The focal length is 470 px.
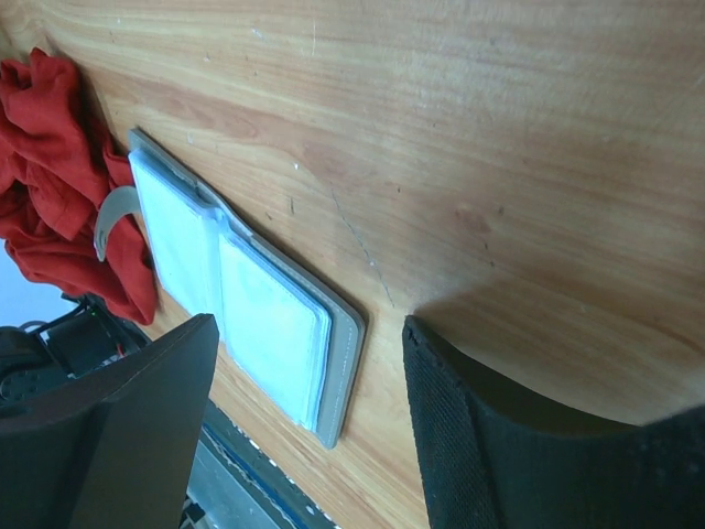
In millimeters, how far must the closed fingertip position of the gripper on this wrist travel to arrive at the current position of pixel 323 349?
35

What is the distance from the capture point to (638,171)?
0.085 metres

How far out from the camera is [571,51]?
0.270 feet

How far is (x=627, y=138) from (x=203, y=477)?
0.678 m

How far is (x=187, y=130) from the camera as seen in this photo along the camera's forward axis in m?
0.193

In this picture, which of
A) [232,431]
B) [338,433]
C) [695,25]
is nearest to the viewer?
[695,25]

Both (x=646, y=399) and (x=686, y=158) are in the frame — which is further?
(x=646, y=399)

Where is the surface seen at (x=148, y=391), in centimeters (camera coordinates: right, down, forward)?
(-4.0, 2.5, 9.0)

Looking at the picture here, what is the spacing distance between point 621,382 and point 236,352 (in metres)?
0.185

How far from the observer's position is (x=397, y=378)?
17.1cm

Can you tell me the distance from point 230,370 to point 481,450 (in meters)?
0.265

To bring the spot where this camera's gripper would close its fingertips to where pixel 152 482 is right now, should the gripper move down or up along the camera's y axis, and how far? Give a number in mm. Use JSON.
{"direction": "down", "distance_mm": 25}

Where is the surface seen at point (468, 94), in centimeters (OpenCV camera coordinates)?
(2.4, -3.5, 9.9)

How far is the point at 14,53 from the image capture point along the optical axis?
12.52 inches

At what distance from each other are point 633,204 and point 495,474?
54 millimetres

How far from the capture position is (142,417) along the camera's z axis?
0.087 m

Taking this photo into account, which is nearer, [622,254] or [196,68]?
[622,254]

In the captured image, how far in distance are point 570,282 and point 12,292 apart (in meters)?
0.864

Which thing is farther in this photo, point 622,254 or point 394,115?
point 394,115

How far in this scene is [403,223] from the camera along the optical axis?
131 millimetres

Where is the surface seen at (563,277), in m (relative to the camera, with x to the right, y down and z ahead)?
(0.045, 0.003, 0.105)

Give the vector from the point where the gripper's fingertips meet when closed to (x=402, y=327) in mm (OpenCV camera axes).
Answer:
(31, 2, 6)

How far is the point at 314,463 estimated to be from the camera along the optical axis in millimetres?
283

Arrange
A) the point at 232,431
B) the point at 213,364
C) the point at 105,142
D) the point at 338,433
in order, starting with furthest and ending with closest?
1. the point at 232,431
2. the point at 105,142
3. the point at 338,433
4. the point at 213,364

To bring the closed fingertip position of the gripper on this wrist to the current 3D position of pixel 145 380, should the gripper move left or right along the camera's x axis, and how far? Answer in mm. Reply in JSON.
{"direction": "left", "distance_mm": 25}

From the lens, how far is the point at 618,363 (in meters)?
0.106

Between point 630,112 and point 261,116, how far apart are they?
107 mm
